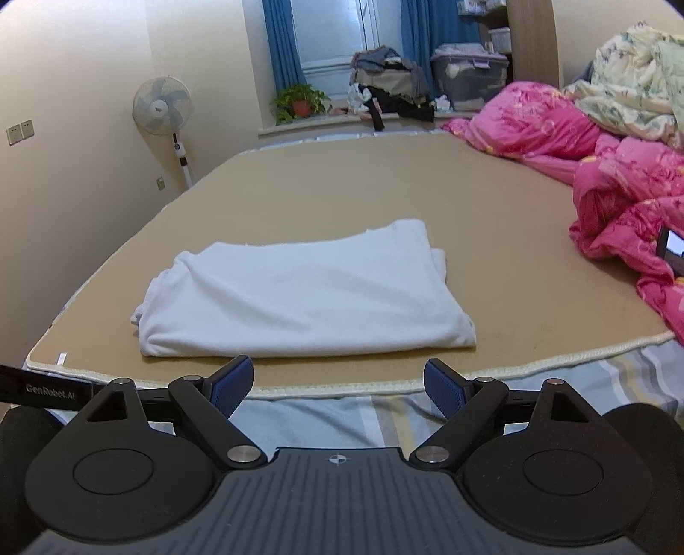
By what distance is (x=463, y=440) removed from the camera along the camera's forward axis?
63 millimetres

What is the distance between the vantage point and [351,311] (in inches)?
17.14

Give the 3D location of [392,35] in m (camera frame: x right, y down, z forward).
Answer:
(0.479, -2.270, 2.205)

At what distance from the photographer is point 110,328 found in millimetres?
486

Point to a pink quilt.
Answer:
(620, 192)

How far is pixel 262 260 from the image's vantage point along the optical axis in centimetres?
52.8

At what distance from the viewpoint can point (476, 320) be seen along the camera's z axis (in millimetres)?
411

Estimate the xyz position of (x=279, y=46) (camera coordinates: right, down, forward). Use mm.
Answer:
(-514, -2065, 2150)

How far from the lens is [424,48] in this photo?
2104 millimetres

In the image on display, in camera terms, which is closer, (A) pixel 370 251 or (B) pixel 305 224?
(A) pixel 370 251

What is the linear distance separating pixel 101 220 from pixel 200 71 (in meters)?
1.270

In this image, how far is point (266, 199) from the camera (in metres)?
0.913

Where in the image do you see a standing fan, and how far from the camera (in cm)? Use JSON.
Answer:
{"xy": [162, 107], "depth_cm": 163.3}

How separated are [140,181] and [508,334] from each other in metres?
2.326

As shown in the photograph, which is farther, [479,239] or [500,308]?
[479,239]

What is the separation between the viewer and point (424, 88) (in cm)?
214.0

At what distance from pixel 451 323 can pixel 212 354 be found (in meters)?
0.309

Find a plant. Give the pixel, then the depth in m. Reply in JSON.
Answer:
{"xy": [299, 102], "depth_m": 2.256}

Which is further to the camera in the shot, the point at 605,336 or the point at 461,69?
the point at 461,69

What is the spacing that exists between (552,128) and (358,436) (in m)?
1.198
